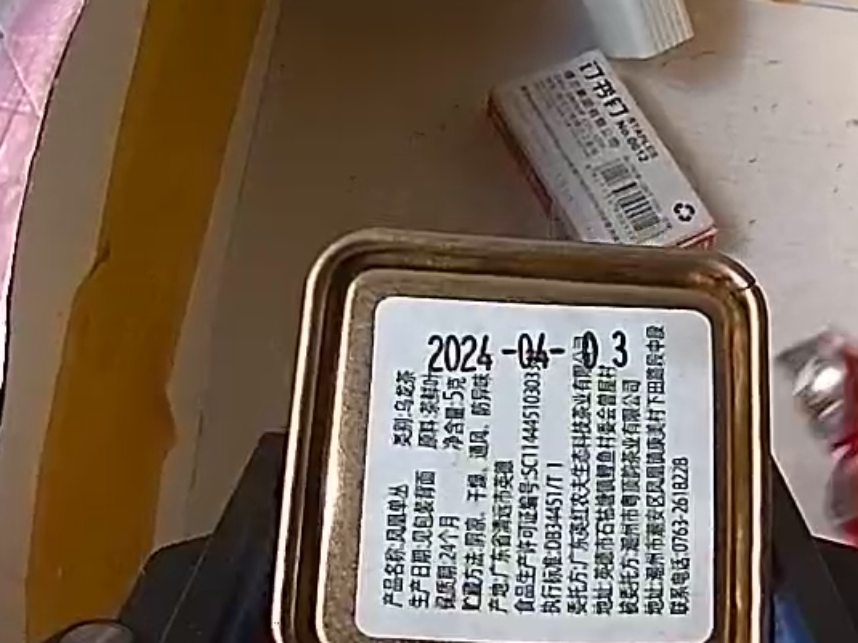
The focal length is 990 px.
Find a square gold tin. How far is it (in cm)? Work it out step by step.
Position in the image: (531, 283)
Edges: (287, 461), (763, 490)
Size in pixels = sqrt((763 - 287)^2 + (490 - 461)^2) = 477 px
Real size: about 4.7 cm
Distance from the camera = focal length * real size / size in pixels = 990 * 4.7 / 477 = 9.8 cm
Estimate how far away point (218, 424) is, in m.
0.249
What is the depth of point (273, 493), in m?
0.103
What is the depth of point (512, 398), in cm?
9.5
